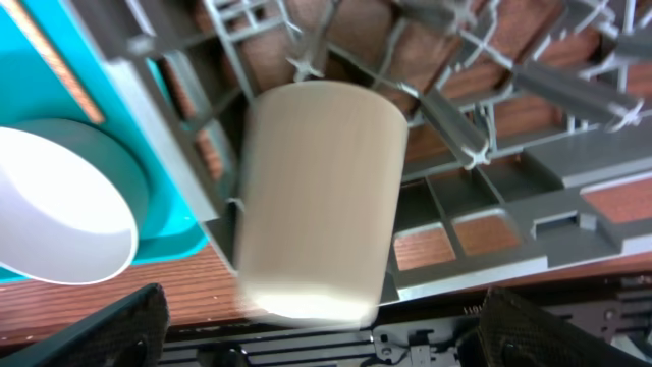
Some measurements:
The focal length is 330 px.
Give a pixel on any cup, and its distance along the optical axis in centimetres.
(321,194), 12 cm
